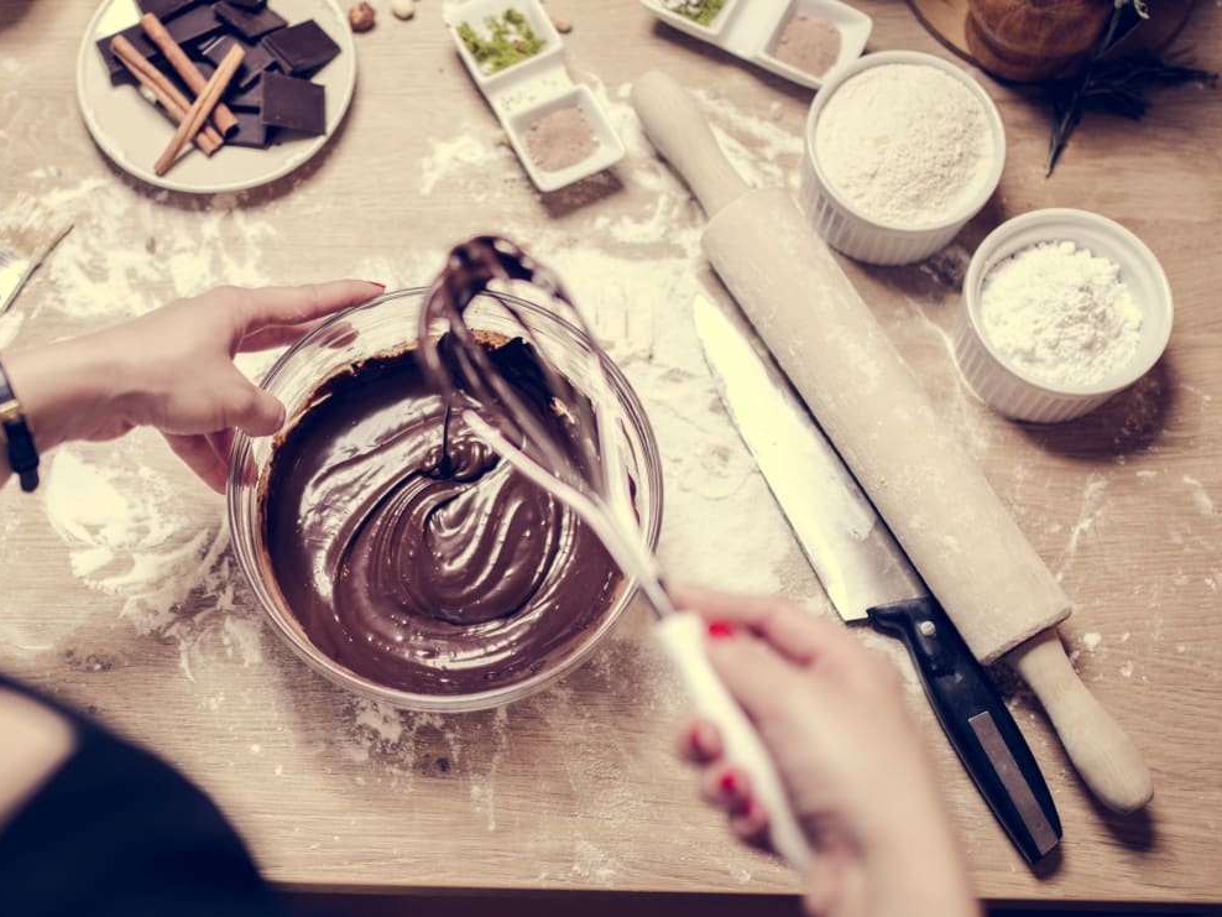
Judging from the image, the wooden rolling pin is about 39.2 centimetres long.
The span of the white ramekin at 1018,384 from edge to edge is 9.5 centimetres.
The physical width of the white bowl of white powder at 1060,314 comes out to 9.4 centimetres.
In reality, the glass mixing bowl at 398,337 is 19.3 centimetres wide.
